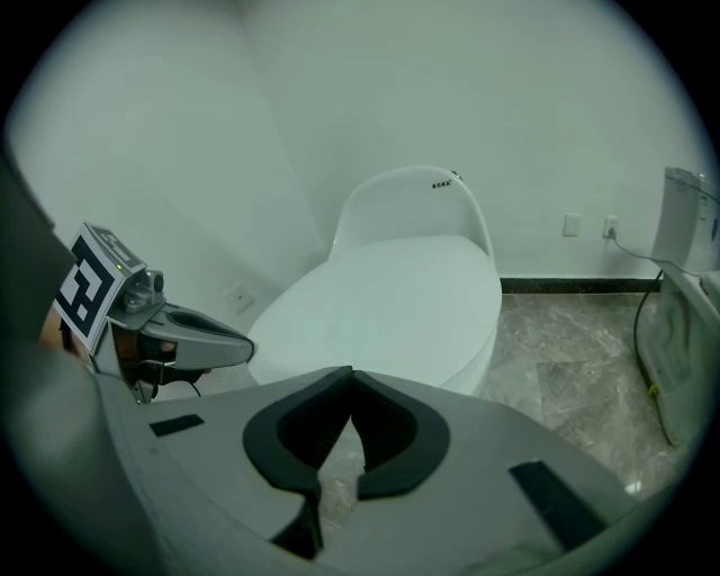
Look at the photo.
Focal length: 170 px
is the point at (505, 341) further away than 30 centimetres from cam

yes

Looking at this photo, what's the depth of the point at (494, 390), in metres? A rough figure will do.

0.38 metres.

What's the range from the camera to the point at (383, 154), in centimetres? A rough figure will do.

58 centimetres, roughly.

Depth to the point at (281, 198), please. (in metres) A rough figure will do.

Depth: 0.70 metres.

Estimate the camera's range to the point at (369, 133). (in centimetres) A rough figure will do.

It's 54 centimetres away.

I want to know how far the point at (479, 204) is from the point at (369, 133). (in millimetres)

Roughly 516 millimetres in a straight line.

